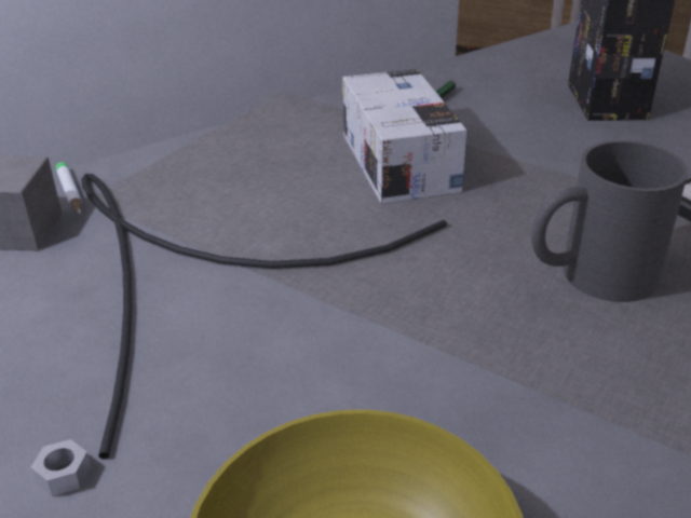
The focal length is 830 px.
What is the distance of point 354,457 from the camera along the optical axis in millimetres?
455

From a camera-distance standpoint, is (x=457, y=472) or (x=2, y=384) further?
(x=2, y=384)

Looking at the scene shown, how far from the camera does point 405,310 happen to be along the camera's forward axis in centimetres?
59.0

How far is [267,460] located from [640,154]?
35.1 cm

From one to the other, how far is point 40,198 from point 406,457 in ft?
1.228

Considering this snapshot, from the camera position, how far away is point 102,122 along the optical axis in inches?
41.09

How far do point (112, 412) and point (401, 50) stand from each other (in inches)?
35.15

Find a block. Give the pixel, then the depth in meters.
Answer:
(7, 202), 0.631 meters

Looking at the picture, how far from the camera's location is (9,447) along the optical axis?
0.493m

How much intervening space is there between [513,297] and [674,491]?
0.613ft

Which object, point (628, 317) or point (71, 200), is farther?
point (71, 200)

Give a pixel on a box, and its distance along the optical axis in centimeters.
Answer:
(403, 136), 67.5 centimeters

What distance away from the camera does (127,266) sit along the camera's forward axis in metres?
0.628

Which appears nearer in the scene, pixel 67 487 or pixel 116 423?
pixel 67 487

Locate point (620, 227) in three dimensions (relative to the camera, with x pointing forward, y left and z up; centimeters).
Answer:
(55.8, -18.8, 2.2)

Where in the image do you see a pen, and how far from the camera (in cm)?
(69,187), 71.5 cm

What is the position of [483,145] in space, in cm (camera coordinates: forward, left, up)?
(79.3, -13.2, 11.0)

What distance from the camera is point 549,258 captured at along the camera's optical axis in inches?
23.16

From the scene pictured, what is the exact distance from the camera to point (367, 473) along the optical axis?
453 millimetres

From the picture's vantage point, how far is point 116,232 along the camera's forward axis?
67.6 cm
